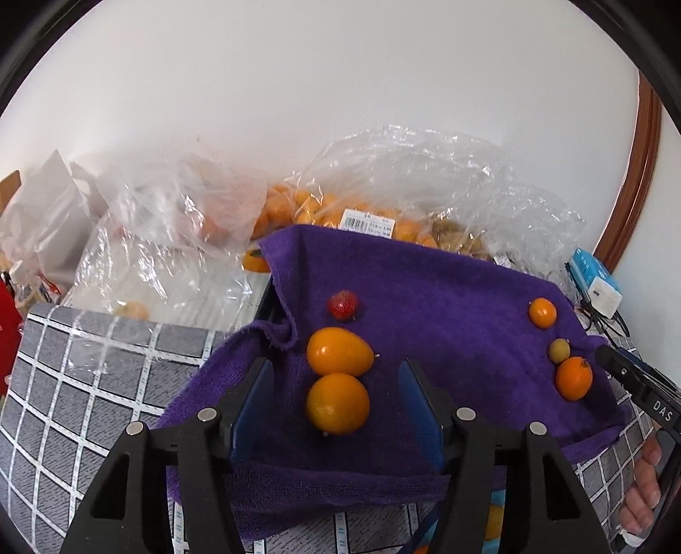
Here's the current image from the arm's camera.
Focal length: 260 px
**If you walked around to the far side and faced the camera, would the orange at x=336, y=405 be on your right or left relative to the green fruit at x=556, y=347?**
right

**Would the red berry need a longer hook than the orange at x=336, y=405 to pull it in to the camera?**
yes

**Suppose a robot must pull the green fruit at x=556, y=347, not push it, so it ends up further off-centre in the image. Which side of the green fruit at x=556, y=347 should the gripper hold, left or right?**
right

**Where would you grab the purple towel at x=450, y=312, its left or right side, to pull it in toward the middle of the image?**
left

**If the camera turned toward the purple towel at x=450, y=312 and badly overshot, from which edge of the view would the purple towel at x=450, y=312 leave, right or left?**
left

